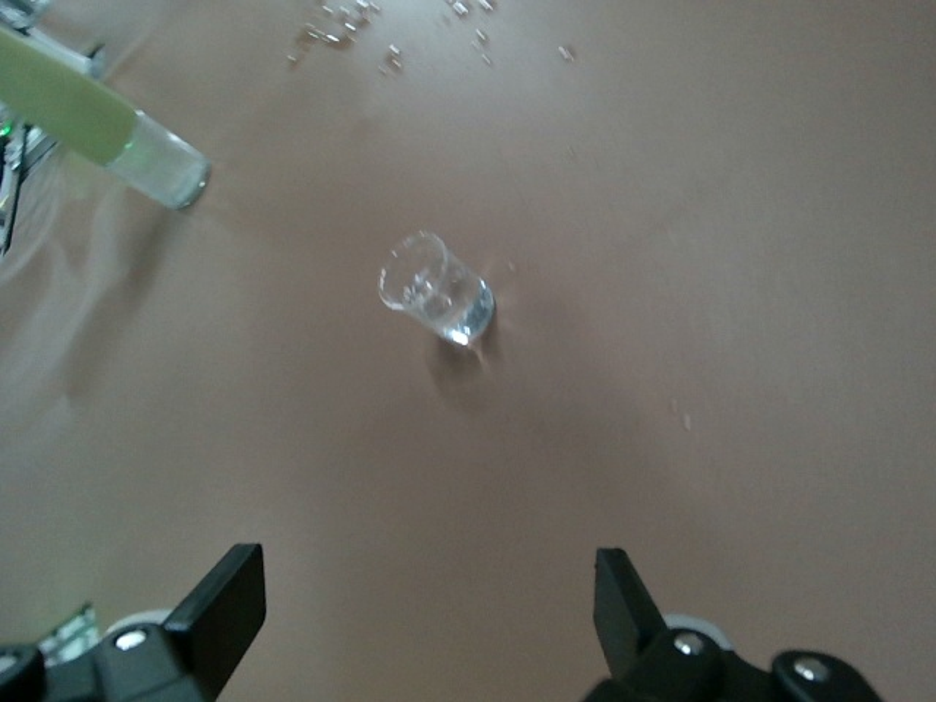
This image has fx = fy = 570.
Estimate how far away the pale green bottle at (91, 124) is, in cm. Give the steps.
Physical span ≈ 7.0 cm
Opposite edges: (75, 152), (112, 90)
Span in pixels = sqrt((112 - 75)^2 + (152 - 90)^2) = 72 px
Depth = focal length * physical span / span in pixels = 570 * 7.0 / 72 = 55.4 cm
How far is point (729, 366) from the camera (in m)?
0.274
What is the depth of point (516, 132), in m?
0.403
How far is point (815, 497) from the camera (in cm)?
23.7
